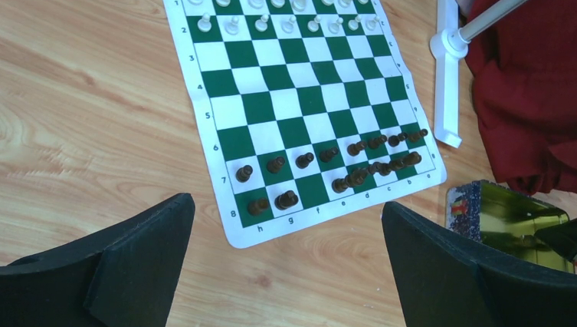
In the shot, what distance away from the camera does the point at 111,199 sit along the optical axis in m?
0.310

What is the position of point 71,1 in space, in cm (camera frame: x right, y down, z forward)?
(-22.9, -17.1, 34.5)

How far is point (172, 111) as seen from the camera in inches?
13.95

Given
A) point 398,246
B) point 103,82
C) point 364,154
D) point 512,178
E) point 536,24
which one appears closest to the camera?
point 398,246

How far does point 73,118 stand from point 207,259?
188mm

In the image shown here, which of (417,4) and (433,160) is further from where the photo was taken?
(417,4)

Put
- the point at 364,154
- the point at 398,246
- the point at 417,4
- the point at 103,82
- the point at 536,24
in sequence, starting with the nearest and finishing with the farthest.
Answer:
the point at 398,246 → the point at 103,82 → the point at 364,154 → the point at 536,24 → the point at 417,4

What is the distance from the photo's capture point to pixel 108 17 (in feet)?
1.167

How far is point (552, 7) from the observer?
1.455 feet

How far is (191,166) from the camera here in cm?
34.7

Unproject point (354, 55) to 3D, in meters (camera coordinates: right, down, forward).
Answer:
(0.095, -0.155, 0.476)

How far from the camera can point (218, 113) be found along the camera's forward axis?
37.2 centimetres

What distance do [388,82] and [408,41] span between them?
10.3 cm

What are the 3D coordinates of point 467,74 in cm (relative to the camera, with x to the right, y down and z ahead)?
(30.8, -15.3, 56.7)

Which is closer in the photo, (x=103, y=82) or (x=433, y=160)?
(x=103, y=82)

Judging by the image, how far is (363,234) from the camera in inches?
15.89

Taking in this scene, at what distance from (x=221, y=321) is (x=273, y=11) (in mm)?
380

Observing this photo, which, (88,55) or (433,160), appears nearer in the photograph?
(88,55)

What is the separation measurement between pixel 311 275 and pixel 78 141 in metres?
0.273

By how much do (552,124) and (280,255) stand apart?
0.419m

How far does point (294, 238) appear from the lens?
14.50 inches

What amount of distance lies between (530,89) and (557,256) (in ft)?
0.804

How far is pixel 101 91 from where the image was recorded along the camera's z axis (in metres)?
0.332
